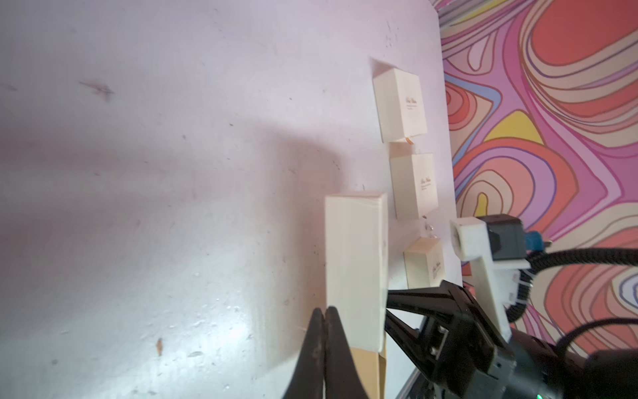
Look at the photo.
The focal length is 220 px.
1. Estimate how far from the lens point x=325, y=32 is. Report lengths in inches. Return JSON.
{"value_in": 10.3}
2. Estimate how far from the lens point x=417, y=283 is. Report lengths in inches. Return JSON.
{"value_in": 14.2}
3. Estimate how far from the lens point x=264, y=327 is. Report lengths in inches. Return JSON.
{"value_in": 7.3}
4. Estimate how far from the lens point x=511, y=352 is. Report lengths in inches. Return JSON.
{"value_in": 6.2}
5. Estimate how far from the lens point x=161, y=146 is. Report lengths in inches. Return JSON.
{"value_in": 5.6}
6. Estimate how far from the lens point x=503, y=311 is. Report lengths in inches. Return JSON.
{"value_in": 7.1}
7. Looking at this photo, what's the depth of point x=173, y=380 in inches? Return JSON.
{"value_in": 5.5}
